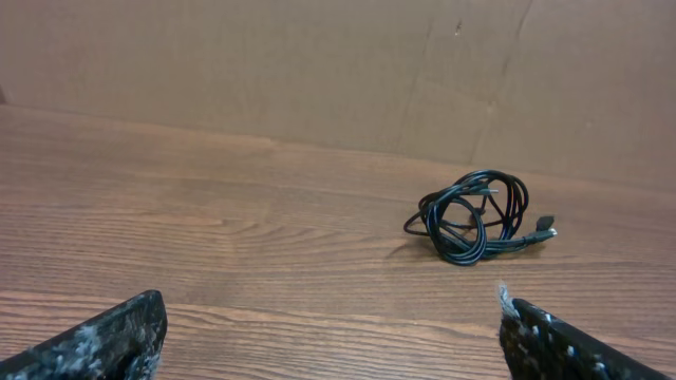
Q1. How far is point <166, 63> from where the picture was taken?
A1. Close to 0.546 m.

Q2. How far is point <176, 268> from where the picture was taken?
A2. Close to 0.319 m.

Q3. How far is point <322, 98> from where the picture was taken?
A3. Close to 0.584 m.

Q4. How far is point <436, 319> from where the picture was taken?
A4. Close to 0.315 m.

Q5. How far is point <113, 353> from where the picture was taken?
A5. Close to 0.073 m.

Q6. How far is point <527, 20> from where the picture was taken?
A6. Close to 0.536 m.

